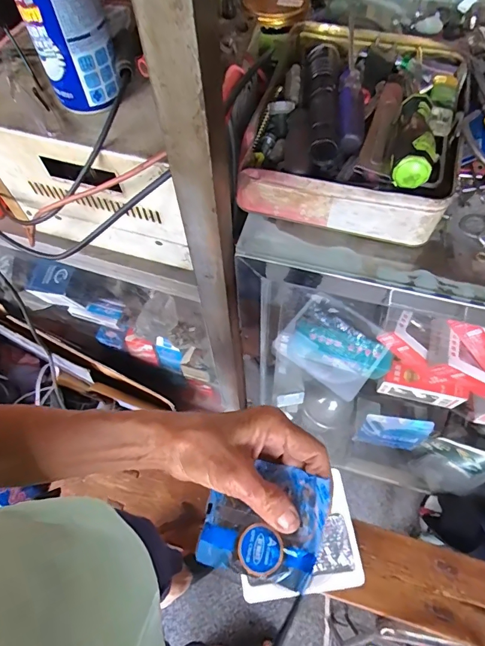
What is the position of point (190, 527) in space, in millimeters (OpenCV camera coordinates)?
(-108, 426, 832)

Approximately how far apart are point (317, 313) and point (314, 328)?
3.8 centimetres

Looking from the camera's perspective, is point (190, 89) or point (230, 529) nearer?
point (190, 89)

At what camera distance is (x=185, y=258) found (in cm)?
47.3

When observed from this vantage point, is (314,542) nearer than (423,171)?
Yes

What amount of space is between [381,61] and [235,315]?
0.34 metres

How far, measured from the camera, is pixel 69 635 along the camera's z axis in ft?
0.92

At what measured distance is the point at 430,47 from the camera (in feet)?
1.50

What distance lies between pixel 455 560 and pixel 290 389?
0.47 m

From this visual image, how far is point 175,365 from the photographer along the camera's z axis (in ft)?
2.74

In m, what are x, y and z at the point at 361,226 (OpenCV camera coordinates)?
(0.114, -0.092, 0.382)

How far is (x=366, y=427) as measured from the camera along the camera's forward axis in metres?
0.80

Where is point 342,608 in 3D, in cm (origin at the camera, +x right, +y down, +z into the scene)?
(27.3, 77.7, 109.0)

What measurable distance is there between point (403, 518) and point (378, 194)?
3.665ft

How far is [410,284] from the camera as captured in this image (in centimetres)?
37.3

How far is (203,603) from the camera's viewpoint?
1.09 meters

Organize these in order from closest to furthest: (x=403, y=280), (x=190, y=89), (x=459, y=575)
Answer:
(x=190, y=89), (x=403, y=280), (x=459, y=575)

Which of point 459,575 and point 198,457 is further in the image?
point 459,575

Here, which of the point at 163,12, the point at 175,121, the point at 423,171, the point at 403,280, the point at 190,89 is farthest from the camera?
the point at 403,280

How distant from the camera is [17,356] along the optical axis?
1034mm

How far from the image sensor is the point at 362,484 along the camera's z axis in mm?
1207

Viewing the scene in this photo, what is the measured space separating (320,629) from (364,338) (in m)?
0.79

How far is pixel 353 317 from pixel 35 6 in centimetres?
81.9
